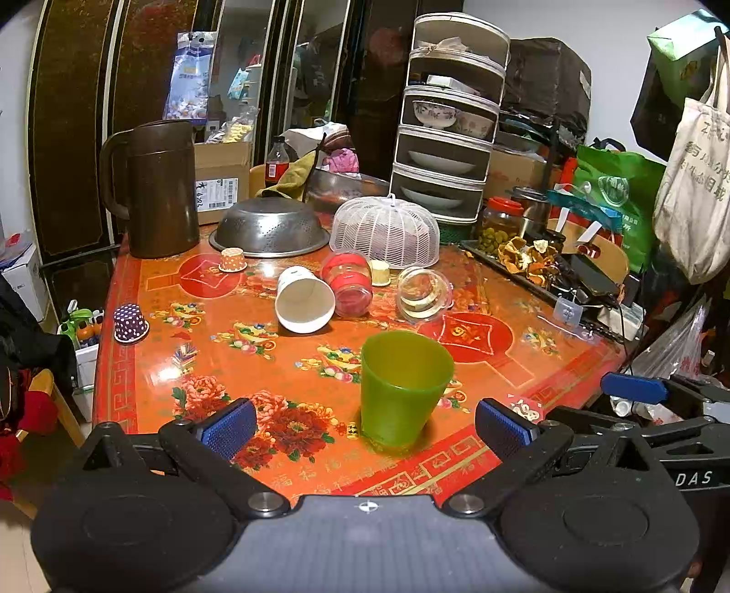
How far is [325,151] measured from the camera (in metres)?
0.77

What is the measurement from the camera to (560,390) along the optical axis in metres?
0.37

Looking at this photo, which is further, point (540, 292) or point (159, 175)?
point (540, 292)

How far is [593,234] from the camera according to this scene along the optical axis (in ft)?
2.77

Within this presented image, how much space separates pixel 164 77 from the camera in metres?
0.72

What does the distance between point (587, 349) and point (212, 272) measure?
0.62 meters

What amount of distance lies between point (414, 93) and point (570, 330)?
575mm

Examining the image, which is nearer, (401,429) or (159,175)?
(401,429)

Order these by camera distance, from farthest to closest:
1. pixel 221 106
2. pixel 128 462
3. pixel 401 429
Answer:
pixel 221 106, pixel 401 429, pixel 128 462

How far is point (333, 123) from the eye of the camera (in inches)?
29.06

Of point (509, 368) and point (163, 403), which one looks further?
point (509, 368)

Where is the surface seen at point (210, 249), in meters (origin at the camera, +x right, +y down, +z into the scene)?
(-0.290, -0.140, 0.587)

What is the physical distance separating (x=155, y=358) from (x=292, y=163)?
60.9cm

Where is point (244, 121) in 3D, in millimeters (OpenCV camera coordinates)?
(-285, -480, 669)

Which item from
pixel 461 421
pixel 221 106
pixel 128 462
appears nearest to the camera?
pixel 128 462

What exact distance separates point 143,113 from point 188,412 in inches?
41.20

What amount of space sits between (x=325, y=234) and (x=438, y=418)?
485mm

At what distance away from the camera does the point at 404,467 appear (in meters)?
0.27

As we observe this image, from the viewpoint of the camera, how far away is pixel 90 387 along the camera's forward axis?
88.4cm

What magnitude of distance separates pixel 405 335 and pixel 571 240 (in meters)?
0.92

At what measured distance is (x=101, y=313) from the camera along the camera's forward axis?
38.22 inches

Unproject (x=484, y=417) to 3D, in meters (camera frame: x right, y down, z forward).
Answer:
(0.049, 0.038, 0.128)

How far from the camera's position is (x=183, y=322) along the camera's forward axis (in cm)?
38.6
